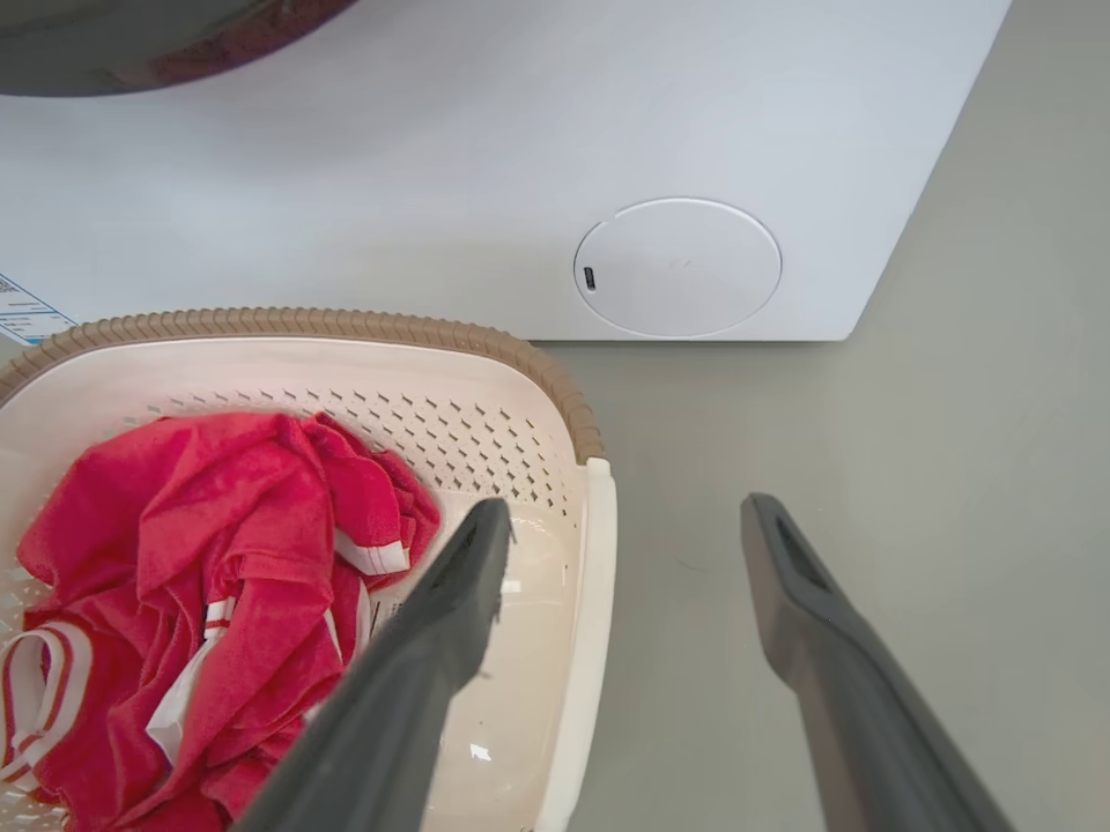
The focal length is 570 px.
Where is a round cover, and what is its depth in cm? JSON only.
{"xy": [678, 268], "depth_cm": 26.5}
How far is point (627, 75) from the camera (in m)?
0.182
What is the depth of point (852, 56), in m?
0.172
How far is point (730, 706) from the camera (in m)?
0.291
